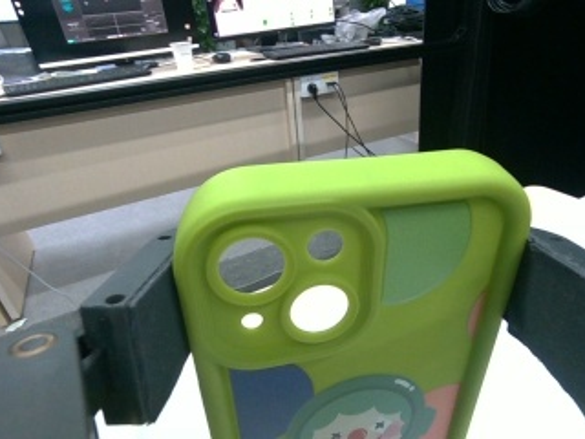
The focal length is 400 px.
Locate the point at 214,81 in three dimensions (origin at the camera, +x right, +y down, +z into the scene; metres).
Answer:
(-0.187, -0.336, 0.977)

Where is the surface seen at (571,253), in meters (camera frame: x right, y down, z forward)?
(0.058, 0.007, 0.078)

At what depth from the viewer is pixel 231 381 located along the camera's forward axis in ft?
0.296

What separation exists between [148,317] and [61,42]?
182.8 cm

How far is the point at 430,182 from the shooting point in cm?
7.6

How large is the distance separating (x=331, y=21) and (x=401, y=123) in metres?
0.584

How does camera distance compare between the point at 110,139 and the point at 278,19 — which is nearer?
the point at 110,139

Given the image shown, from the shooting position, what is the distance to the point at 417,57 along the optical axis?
3.989 ft

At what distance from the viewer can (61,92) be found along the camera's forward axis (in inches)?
34.16

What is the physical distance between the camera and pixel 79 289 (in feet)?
5.322

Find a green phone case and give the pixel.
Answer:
(350, 293)

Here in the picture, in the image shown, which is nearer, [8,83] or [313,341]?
[313,341]

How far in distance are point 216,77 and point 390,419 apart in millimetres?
978

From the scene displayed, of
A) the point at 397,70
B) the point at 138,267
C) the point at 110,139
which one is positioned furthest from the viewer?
the point at 397,70

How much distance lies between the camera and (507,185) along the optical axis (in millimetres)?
77

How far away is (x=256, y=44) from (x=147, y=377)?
1914 mm

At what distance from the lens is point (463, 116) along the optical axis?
1.348 meters

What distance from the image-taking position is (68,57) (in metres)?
1.573
